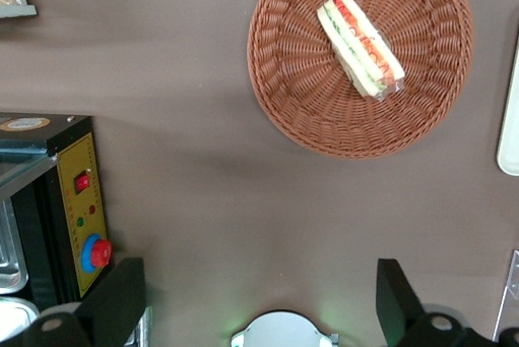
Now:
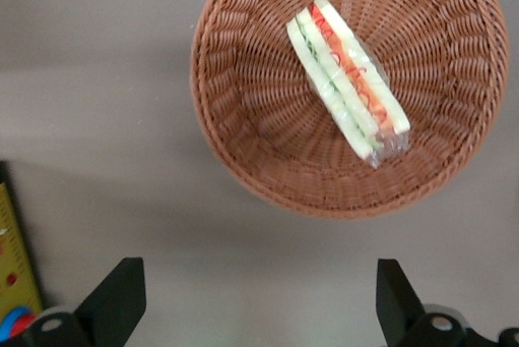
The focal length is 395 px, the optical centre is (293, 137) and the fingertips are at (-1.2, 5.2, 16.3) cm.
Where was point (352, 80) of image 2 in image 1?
[365, 45]
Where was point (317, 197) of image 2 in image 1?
[335, 141]
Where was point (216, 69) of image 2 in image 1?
[265, 42]
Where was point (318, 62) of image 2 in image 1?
[340, 34]
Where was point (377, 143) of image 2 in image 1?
[382, 85]
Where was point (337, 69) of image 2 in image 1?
[354, 38]
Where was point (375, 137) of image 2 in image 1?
[381, 81]
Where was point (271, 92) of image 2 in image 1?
[302, 61]
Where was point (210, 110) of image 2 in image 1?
[260, 71]
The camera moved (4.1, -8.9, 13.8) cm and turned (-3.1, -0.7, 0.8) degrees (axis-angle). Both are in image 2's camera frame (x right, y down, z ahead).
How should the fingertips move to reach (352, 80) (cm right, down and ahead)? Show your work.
Match in image 1: (365, 45)
Lens distortion: small
With the camera's turn undone = (365, 45) rotated by (3.1, 0.7, -0.8) degrees = (370, 21)
Parallax in y = 21 - 80 = -59 px
Pixels from centre = 21 - 137 = -116 px
Depth = (focal length × move down - pixels from centre × move ahead) / parallax = (395 × (-8.9) - (-116) × 13.8) / (-59) = (-3515.5 - (-1600.8)) / (-59) = -1914.7 / (-59) = 32.5 cm
Right of the camera = (x - centre x) × depth / focal length = (352 - 293) × 32.5 / 395 = 4.9 cm
Down from the camera = (y - centre y) × depth / focal length = (80 - 137) × 32.5 / 395 = -4.7 cm
From the fingertips = (right, down, depth) - fingertips = (4.9, -4.7, 32.5) - (-1.2, 5.2, 16.3) = (6.1, -9.9, 16.2) cm
Between the fingers? no
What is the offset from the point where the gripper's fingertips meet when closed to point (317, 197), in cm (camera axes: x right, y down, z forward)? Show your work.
Match in image 1: (335, 141)
Lens distortion: small
With the camera's turn undone = (335, 141) rotated by (3.1, 0.7, -0.8) degrees = (340, 119)
Parallax in y = 119 - 197 = -78 px
Pixels from centre = 119 - 137 = -18 px
Depth = (focal length × move down - pixels from centre × move ahead) / parallax = (395 × (-8.9) - (-18) × 13.8) / (-78) = (-3515.5 - (-248.4)) / (-78) = -3267.1 / (-78) = 41.9 cm
Right of the camera = (x - centre x) × depth / focal length = (317 - 293) × 41.9 / 395 = 2.5 cm
Down from the camera = (y - centre y) × depth / focal length = (197 - 137) × 41.9 / 395 = 6.4 cm
From the fingertips = (right, down, depth) - fingertips = (2.5, 6.4, 41.9) - (-1.2, 5.2, 16.3) = (3.7, 1.2, 25.6) cm
Between the fingers? no
